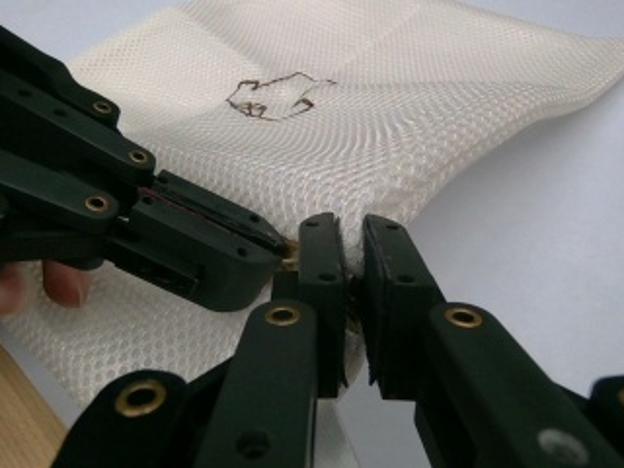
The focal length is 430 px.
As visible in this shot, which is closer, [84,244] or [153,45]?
[84,244]

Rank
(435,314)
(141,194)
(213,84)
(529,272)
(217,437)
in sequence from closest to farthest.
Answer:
(217,437) < (435,314) < (141,194) < (529,272) < (213,84)

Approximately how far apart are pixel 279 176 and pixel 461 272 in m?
0.101

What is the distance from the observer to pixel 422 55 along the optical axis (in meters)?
0.276

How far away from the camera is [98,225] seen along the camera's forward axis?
0.323ft

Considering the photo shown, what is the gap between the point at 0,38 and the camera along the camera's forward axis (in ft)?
0.403

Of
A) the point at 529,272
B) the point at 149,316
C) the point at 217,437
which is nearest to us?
the point at 217,437

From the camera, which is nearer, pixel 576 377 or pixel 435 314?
pixel 435 314

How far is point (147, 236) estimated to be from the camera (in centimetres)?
9.4

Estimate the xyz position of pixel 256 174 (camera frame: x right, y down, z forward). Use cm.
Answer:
(-1.8, -1.9, 13.6)

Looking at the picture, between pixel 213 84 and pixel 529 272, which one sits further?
pixel 213 84

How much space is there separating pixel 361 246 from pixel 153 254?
48mm

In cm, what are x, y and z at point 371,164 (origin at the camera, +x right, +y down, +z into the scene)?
(1.8, -2.1, 13.0)

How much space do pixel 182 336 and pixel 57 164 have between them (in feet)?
0.207

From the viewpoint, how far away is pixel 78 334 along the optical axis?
5.44 inches

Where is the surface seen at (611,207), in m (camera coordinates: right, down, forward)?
(0.147, -0.013, 0.207)

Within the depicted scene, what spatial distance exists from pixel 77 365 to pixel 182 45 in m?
0.231

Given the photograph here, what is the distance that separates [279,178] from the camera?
0.427 feet

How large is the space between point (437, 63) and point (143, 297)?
22.9cm

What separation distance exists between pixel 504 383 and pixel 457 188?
177mm

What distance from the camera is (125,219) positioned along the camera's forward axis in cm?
9.5

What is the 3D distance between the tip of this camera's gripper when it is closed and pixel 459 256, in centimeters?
10.0

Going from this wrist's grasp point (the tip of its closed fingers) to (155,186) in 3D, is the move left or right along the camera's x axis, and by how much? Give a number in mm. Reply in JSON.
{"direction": "left", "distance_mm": 48}

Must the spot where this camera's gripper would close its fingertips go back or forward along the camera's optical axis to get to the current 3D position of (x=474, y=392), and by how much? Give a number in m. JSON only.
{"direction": "back", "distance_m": 0.059}

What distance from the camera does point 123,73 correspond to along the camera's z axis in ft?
0.900

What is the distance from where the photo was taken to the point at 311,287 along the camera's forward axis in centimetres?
7.7

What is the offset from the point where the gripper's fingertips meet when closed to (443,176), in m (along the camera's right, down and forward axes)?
(0.034, -0.025, 0.026)
